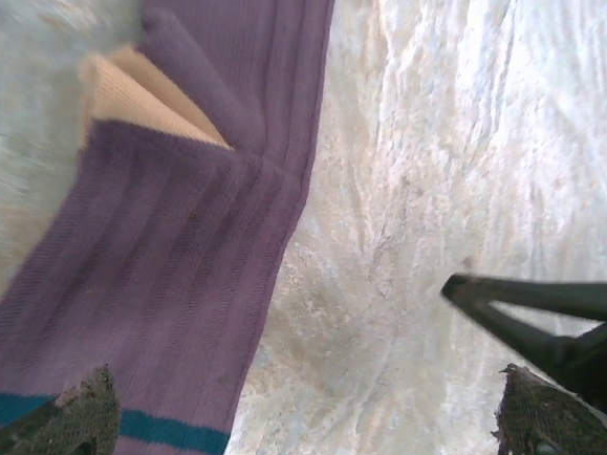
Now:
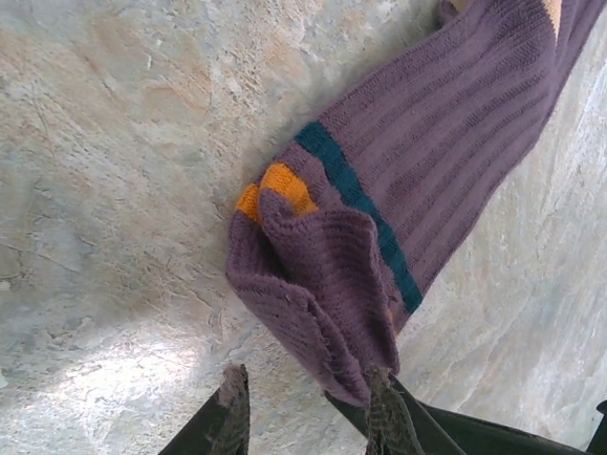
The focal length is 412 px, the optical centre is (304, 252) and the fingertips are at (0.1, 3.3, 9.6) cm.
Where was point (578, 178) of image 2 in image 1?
[408, 190]
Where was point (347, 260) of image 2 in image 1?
out of view
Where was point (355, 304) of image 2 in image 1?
out of view
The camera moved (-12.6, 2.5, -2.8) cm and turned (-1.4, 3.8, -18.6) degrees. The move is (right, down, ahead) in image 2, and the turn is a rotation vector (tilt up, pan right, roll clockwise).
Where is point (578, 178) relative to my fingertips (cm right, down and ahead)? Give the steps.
Match in image 1: (408, 190)
Lens distortion: small
With the camera's turn undone = (408, 190) rotated by (1.4, -3.8, 18.6) degrees = (396, 213)
Shift in x = 396 − 578 = -182 px
Pixels from centre = 396 − 304 = 92 px
Depth = (focal length × move right − pixels from centre × move ahead) / shift = (412 × (-12.6) − 92 × (-2.8)) / (-182) = (-5191.2 − (-257.6)) / (-182) = -4933.6 / (-182) = 27.1 cm
Right of the camera ≈ 18.2 cm
Down from the camera ≈ -4.9 cm
From the fingertips = (right, down, depth) − fingertips = (18.2, -4.9, 27.1) − (0.1, 3.3, 9.6) = (18.1, -8.2, 17.5) cm
Between the fingers? no
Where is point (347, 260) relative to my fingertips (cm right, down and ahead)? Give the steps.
Match in image 1: out of view, so can't triangulate
Depth ≈ 12.9 cm
Right of the camera = (x − centre x) × depth / focal length = (347 − 304) × 12.9 / 412 = 1.3 cm
Down from the camera = (y − centre y) × depth / focal length = (260 − 252) × 12.9 / 412 = 0.3 cm
From the fingertips = (right, down, depth) − fingertips = (1.3, 0.3, 12.9) − (0.1, 3.3, 9.6) = (1.2, -3.0, 3.3) cm
Between the fingers? no
